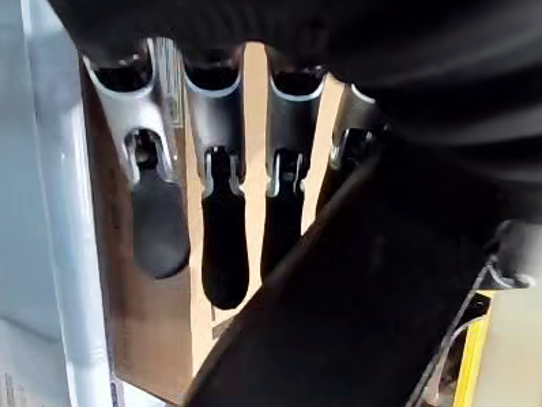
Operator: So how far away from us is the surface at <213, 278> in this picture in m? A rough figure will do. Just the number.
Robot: 0.15
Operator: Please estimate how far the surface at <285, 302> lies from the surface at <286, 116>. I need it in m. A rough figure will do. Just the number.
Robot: 0.06
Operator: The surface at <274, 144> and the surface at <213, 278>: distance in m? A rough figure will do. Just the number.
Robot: 0.05
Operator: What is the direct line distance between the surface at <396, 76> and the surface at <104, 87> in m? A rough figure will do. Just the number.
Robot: 0.07
